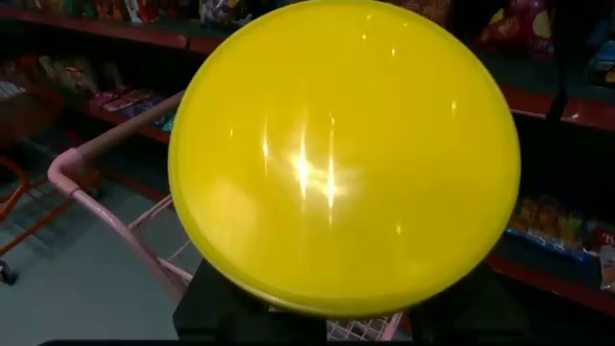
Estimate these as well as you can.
depth of the point at <509, 19>
Use m. Just the number.
0.64
How far into the scene is the point at <85, 225>, counting from the camera? Use m. Just the number.
1.61
Which one is deeper in the image, the point at <120, 293> or the point at <195, 19>?
point at <120, 293>
Need depth of the point at <173, 20> from the camera. Use m. Just the number.
0.99
